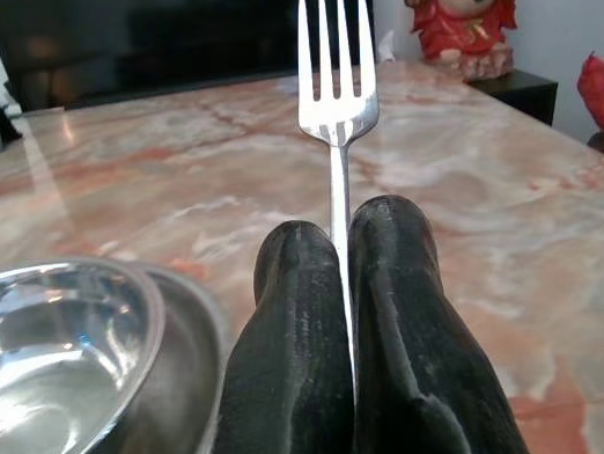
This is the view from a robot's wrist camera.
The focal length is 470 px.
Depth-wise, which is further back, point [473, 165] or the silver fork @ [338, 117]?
Point [473, 165]
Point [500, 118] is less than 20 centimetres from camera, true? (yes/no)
No
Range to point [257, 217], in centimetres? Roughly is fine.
~37 centimetres
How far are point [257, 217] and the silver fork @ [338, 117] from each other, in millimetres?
~239 millimetres
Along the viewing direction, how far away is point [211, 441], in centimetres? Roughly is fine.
~16 centimetres
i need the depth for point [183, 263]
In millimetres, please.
~324 millimetres
